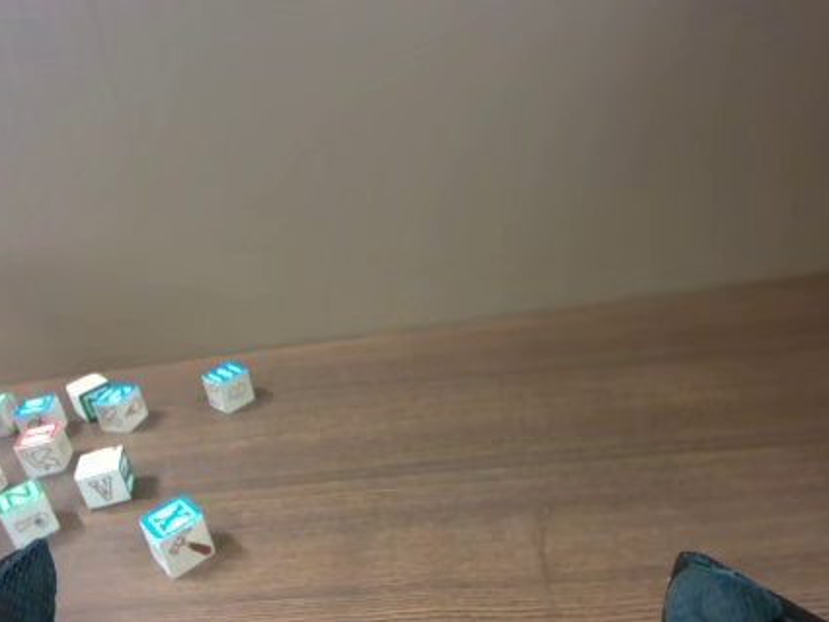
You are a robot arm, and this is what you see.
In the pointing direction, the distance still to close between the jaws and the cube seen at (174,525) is 0.21m.
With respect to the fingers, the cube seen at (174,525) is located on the left.
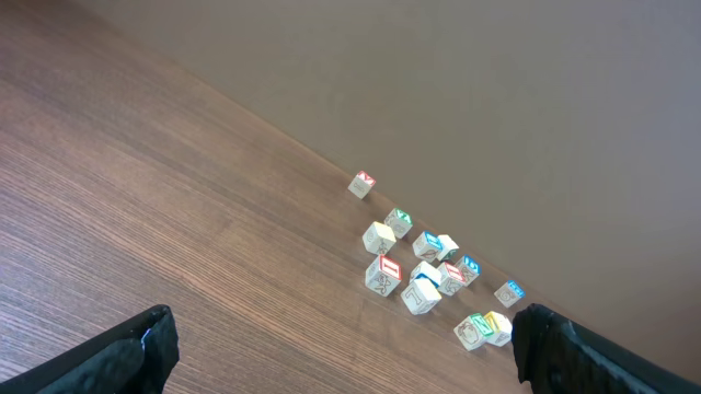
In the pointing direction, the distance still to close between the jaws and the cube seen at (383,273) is 0.25m.
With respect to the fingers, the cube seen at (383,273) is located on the right.
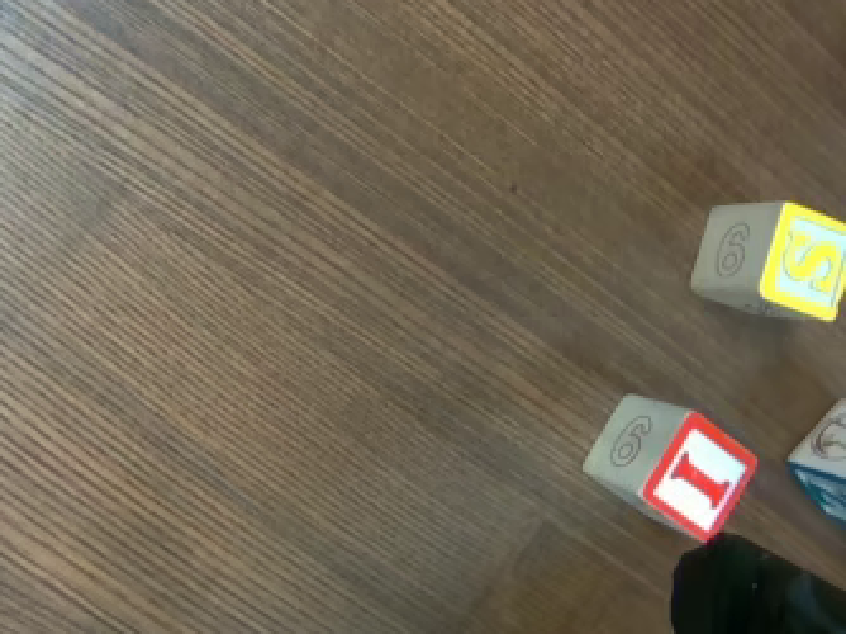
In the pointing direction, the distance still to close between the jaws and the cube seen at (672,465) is 0.12m.
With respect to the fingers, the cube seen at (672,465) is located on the right.
